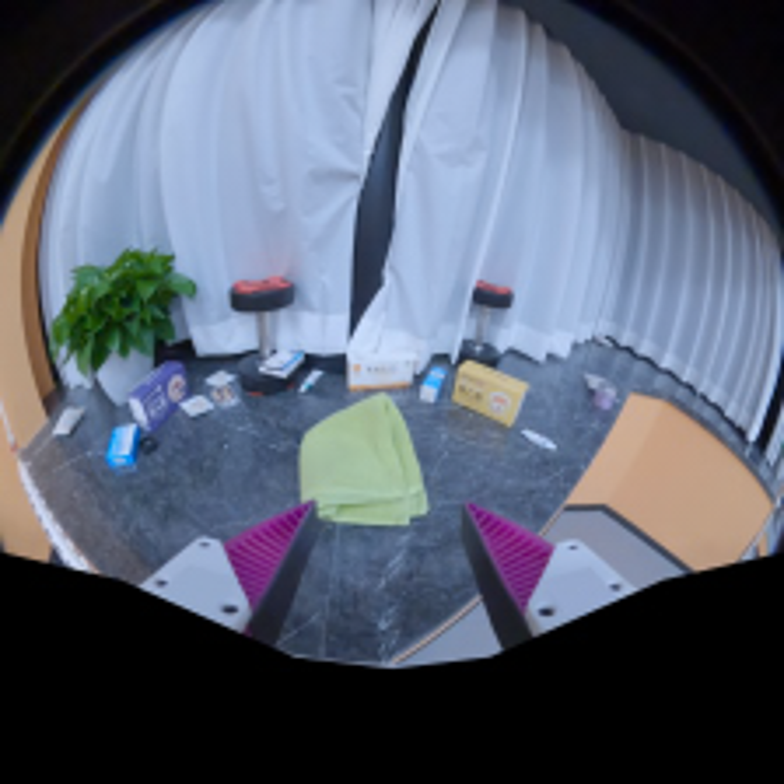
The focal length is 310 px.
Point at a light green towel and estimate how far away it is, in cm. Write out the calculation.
Position in the image: (362, 463)
Edges: (364, 400), (364, 523)
Apparent span = 523 - 400 = 123 px
True span ≈ 20.0 cm
Depth = focal length * true span / apparent span = 310 * 20.0 / 123 = 50.4 cm
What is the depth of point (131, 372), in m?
0.578
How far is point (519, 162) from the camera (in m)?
0.675
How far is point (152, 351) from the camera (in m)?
0.552
